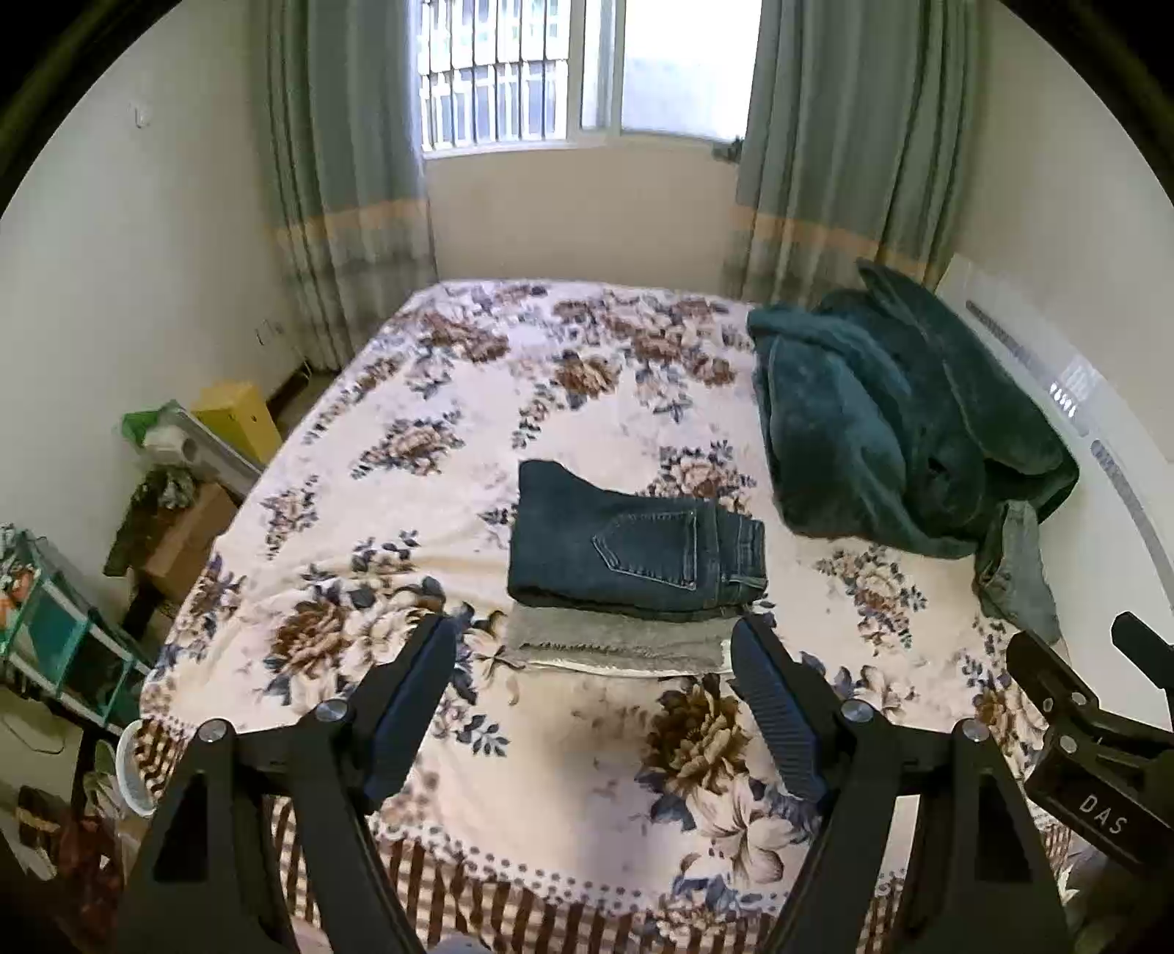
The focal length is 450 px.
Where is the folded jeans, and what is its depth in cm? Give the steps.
Location: (637, 552)
Edges: (511, 530), (764, 558)
Apparent size = sqrt((764 - 511)**2 + (558 - 530)**2) = 255 px
Physical size ~ 31.7 cm
Depth = focal length * physical size / apparent size = 450 * 31.7 / 255 = 55.9 cm
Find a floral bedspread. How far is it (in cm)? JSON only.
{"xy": [587, 740], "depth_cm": 49.8}
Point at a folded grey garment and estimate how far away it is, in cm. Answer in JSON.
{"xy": [617, 639], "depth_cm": 50.9}
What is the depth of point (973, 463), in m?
0.621
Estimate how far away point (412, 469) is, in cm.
78.9
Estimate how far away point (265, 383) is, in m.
1.697
